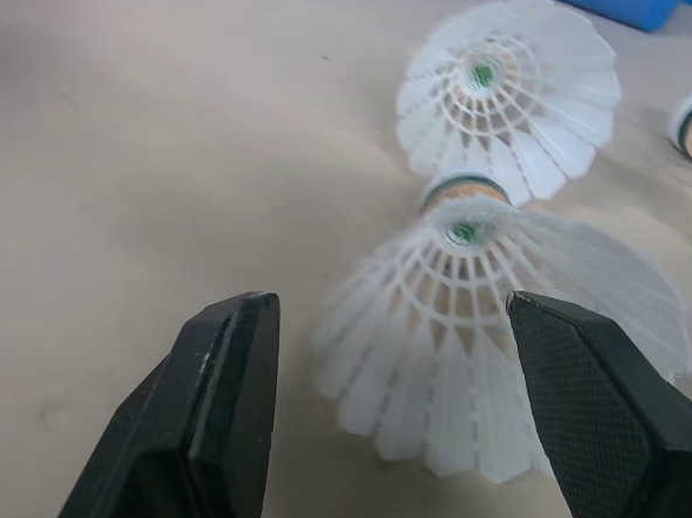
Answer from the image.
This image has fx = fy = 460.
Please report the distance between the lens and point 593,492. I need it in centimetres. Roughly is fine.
7 centimetres or so.
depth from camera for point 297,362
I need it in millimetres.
Maybe 110 millimetres.
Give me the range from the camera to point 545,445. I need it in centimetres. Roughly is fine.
Somewhere near 8 centimetres.
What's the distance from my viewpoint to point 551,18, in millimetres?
Around 163 millimetres.
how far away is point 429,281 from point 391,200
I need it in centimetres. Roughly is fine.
Roughly 4 centimetres in a straight line.
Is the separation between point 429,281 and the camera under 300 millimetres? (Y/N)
Y
